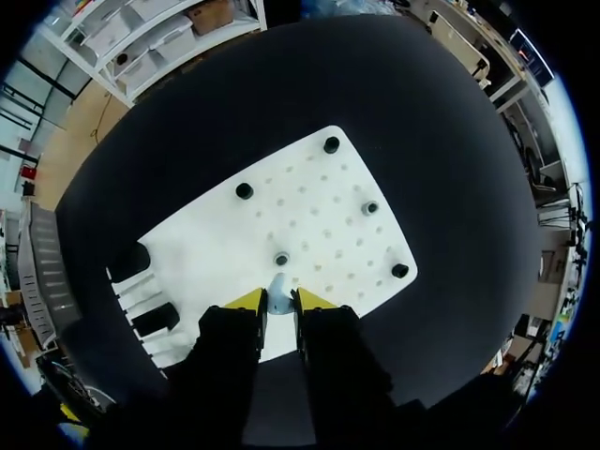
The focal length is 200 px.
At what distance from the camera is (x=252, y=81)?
173mm

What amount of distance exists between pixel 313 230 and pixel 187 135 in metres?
0.154

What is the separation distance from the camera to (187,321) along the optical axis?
0.491 feet

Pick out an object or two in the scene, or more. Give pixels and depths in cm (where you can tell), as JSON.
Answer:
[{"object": "pale earbud", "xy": [278, 292]}, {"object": "white board", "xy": [309, 216], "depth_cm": 15.4}]

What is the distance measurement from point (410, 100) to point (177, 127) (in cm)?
26.2

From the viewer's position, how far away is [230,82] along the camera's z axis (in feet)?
0.571

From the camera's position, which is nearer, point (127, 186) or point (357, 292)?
point (357, 292)

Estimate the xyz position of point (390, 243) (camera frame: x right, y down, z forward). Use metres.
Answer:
(0.086, 0.021, 0.150)

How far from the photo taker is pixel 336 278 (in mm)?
149

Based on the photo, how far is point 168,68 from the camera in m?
0.176

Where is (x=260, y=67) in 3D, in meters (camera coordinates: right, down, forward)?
(-0.031, -0.170, 0.174)

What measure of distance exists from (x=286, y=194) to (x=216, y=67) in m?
0.187

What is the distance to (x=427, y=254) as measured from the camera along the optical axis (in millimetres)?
154

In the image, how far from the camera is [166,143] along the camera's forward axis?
17.0 centimetres

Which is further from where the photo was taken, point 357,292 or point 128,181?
point 128,181

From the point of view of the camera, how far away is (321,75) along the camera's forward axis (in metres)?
0.171

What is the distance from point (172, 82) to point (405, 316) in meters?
0.378

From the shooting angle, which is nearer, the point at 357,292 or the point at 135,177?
the point at 357,292
